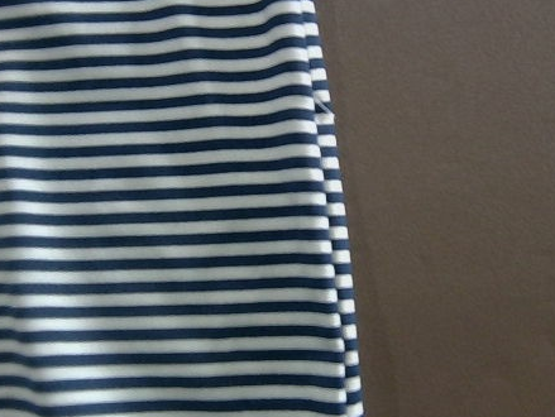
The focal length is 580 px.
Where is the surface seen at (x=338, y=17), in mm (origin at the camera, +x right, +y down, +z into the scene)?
(18, -56, 167)

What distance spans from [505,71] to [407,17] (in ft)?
0.104

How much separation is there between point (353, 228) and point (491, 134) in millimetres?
47

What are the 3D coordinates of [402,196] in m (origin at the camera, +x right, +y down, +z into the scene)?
(0.035, -0.003, 0.163)

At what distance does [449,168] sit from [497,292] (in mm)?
37

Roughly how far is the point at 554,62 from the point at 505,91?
0.63 inches

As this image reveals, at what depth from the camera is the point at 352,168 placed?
0.539ft

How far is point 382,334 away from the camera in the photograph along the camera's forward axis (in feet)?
0.531

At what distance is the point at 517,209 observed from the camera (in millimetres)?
159

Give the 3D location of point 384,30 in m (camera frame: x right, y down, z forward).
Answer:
(0.031, -0.051, 0.165)

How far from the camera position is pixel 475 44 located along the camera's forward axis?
0.532 ft

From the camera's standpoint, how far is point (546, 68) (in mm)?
160

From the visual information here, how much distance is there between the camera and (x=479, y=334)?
0.520 feet

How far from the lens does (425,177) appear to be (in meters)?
0.162

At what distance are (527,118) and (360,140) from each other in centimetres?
4.7

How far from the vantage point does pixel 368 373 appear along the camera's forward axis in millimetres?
161

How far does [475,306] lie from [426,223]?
0.026 meters

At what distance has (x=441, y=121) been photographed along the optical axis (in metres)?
0.162
